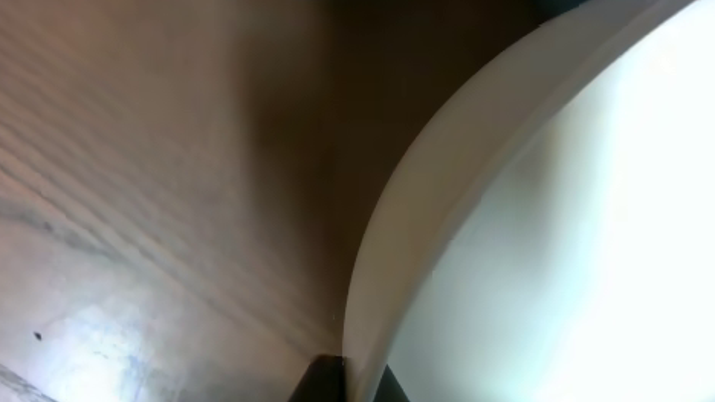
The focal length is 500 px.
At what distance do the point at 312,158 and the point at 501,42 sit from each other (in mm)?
114

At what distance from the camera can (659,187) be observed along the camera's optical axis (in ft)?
0.487

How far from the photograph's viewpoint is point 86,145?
20.1 cm

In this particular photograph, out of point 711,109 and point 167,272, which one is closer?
point 711,109

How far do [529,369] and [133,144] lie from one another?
175 mm

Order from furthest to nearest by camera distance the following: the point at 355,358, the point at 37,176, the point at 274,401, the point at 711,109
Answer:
the point at 274,401
the point at 37,176
the point at 711,109
the point at 355,358

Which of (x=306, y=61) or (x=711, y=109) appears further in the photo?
(x=306, y=61)

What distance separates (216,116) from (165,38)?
38 millimetres

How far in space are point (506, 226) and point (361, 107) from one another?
11.2 centimetres

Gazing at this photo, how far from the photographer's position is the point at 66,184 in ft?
0.656

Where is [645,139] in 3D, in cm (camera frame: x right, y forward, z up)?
(8.0, 14.0, 1.7)

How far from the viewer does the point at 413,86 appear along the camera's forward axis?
0.241 meters

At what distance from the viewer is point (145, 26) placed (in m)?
0.206

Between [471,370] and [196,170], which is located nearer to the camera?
[471,370]

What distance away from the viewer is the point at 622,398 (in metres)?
0.164

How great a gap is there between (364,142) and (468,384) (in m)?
0.123

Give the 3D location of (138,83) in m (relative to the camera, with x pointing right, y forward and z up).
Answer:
(-0.093, 0.206, 0.050)

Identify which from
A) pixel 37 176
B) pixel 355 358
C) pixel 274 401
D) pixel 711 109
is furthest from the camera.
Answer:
pixel 274 401

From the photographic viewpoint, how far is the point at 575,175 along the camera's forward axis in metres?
0.142

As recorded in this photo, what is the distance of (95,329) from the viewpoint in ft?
0.676

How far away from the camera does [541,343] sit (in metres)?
0.159

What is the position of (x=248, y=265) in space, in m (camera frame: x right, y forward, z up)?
(-0.050, 0.223, -0.029)

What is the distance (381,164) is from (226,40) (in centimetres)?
8.9
